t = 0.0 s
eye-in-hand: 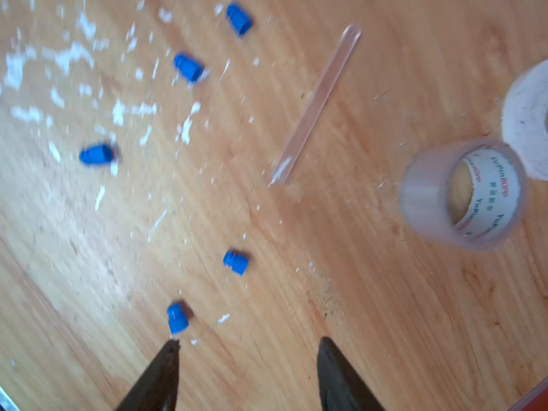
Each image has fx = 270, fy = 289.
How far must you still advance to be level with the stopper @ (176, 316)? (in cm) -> ~10.6 centimetres
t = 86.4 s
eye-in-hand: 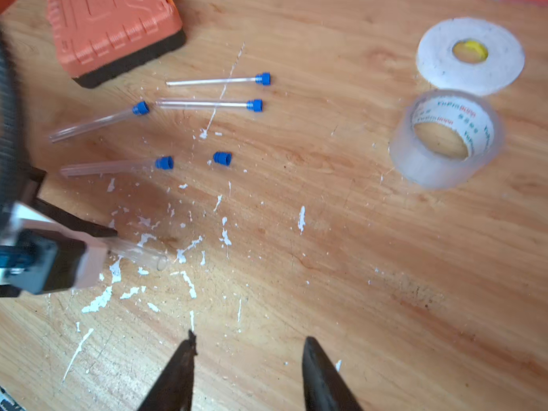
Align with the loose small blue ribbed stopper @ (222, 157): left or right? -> left
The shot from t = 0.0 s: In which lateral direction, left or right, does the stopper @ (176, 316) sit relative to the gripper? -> left
